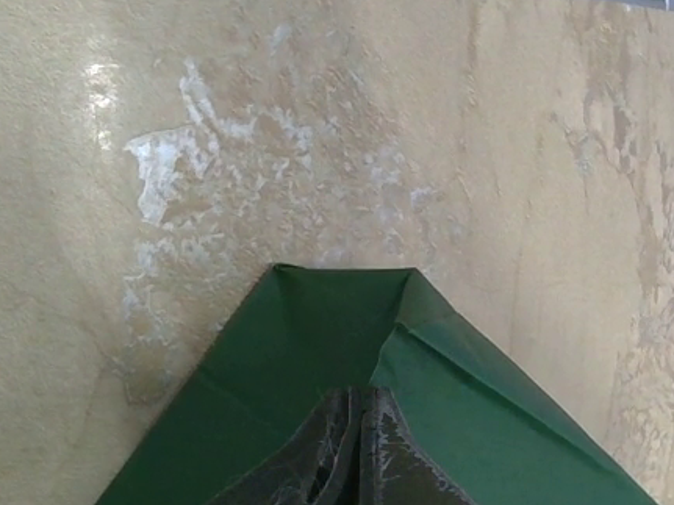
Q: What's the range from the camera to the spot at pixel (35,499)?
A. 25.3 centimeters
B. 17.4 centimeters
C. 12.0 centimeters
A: B
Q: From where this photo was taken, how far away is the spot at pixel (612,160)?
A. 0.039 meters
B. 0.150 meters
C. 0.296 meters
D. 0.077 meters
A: C
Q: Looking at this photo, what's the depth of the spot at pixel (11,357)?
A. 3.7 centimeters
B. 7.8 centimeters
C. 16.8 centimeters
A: C
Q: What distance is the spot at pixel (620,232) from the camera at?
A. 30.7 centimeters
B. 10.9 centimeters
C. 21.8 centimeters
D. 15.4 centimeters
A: A
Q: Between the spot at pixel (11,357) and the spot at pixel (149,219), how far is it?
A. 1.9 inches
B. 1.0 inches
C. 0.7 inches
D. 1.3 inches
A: A
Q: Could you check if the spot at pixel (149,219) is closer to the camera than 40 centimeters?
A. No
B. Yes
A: B
